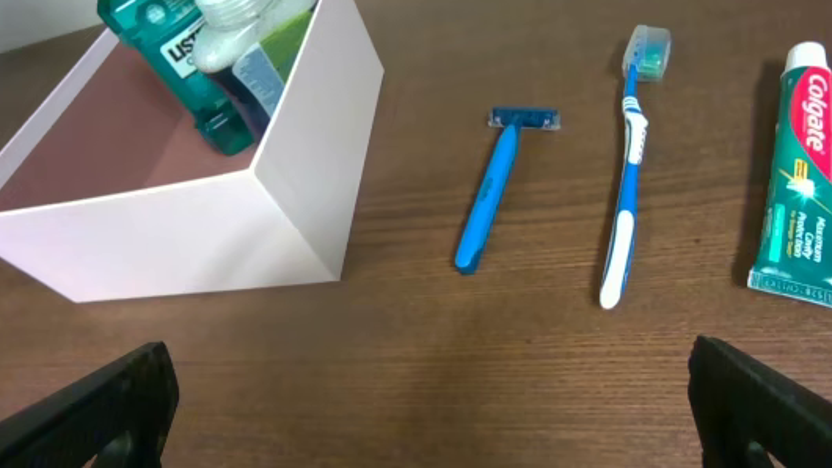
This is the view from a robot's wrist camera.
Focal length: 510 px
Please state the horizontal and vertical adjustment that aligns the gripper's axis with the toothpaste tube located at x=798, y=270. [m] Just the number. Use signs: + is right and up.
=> 0.151, -0.045
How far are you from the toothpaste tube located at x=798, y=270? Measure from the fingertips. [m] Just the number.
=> 0.186
